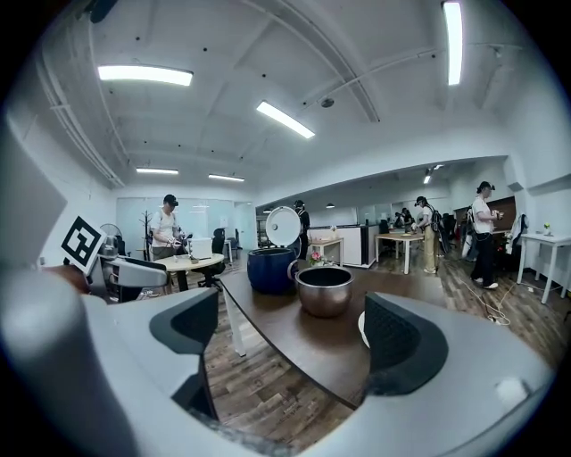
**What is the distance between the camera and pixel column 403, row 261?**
2.78m.

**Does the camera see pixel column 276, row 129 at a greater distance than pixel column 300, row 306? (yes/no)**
Yes.

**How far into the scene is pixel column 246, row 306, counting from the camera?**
0.53m.

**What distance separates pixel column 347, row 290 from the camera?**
0.42m.

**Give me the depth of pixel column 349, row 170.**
2.95m.

